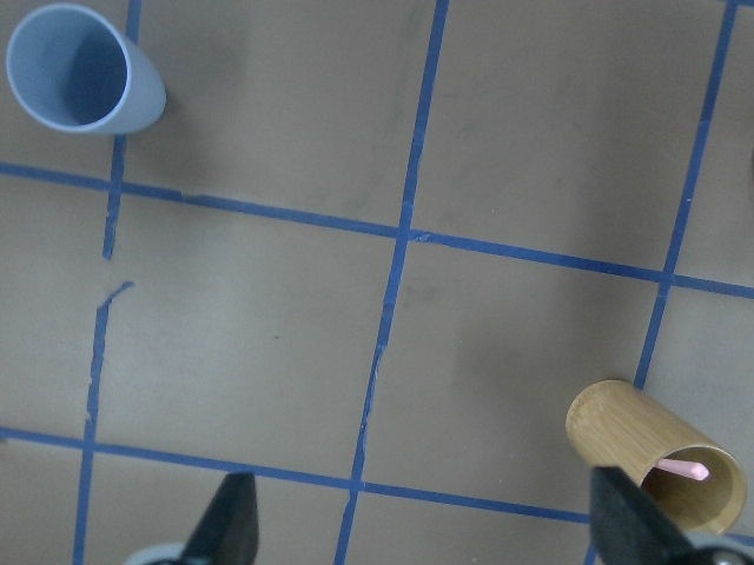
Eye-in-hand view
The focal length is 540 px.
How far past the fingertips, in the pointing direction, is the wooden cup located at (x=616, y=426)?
246 mm forward.
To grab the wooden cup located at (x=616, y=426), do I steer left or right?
Easy: right.
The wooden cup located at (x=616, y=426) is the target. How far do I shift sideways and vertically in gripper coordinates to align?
It's 167 mm right and 74 mm down.
